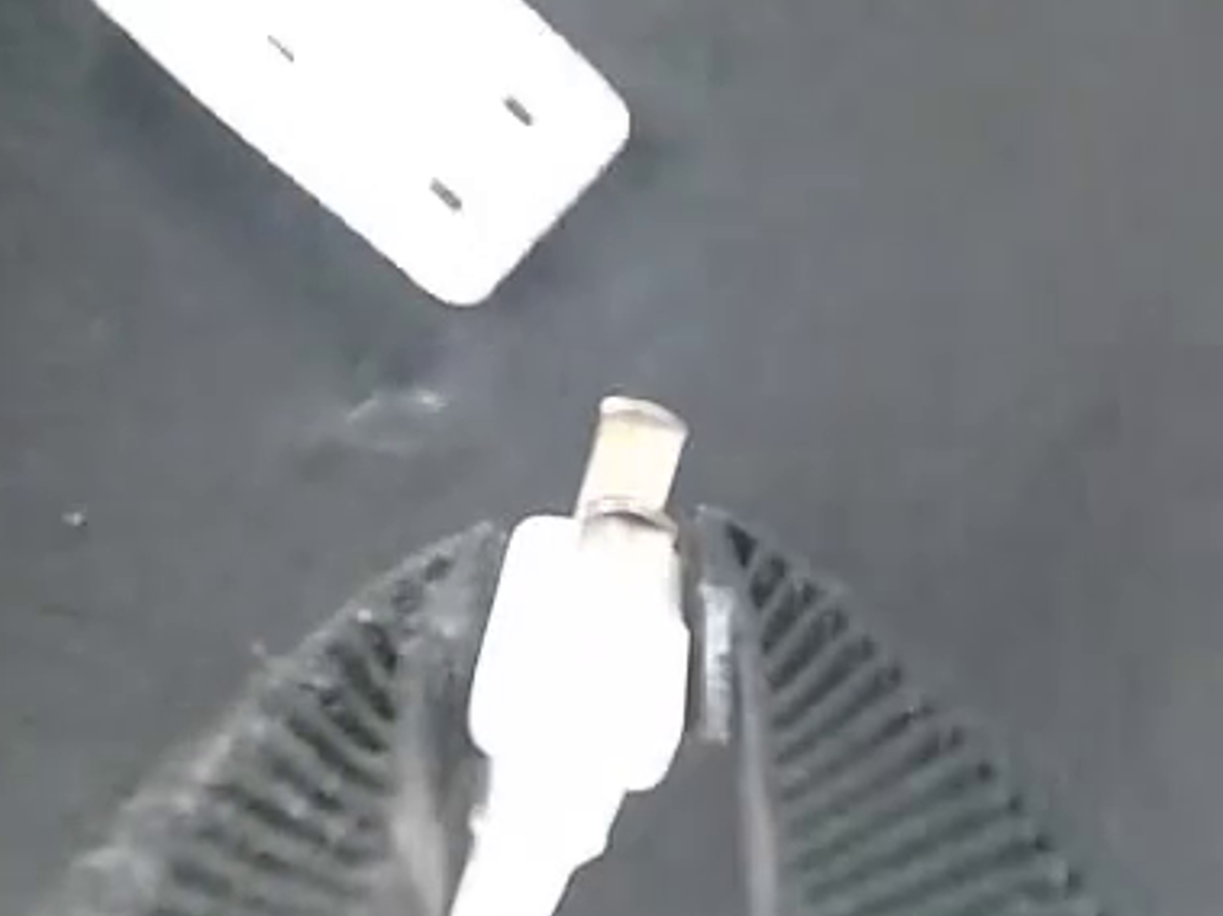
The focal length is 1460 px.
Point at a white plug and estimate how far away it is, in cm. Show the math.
Pixel: (588, 646)
Edge pixels: (474, 686), (683, 708)
Size in pixels = sqrt((683 - 474)**2 + (708 - 686)**2) = 210 px
True size ~ 1.7 cm
Depth = focal length * true size / size in pixels = 1460 * 1.7 / 210 = 11.8 cm
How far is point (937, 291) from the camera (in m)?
0.196
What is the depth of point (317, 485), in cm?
17.4
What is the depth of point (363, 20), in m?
0.150
